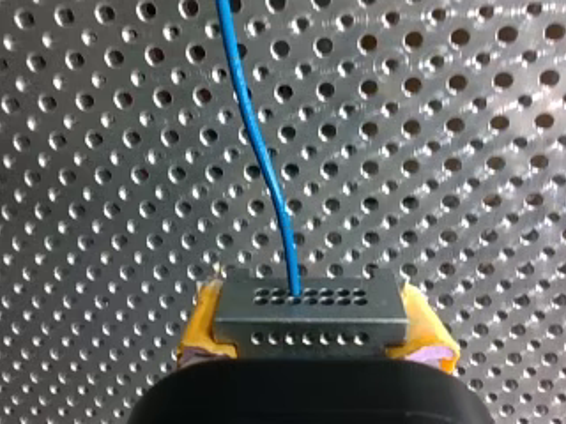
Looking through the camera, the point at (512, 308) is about 28.8 cm away.
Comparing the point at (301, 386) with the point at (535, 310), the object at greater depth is the point at (535, 310).
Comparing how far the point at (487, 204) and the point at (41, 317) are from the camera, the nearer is the point at (487, 204).
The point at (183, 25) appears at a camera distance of 25.0 cm.
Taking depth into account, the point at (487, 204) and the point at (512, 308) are 6.4 cm apart.
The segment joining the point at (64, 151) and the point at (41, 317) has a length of 11.5 cm.
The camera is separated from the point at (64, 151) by 28.5 cm.
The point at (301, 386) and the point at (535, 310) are 25.0 cm apart.
